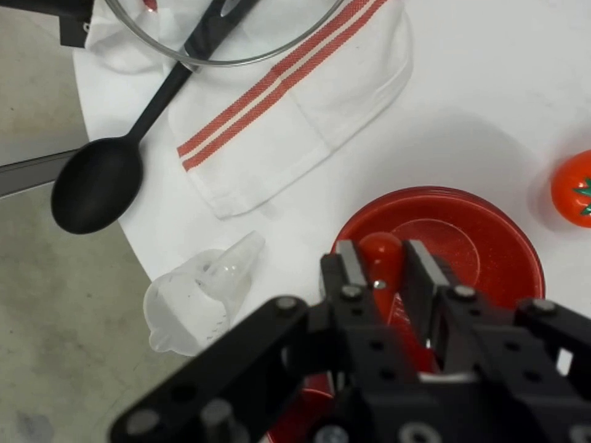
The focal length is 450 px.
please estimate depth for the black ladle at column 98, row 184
17.9 inches.

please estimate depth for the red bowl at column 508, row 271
14.4 inches.

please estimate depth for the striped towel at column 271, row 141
16.8 inches.

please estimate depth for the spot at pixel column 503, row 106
14.6 inches.

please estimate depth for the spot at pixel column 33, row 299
74.1 inches.

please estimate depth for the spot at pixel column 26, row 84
52.6 inches.

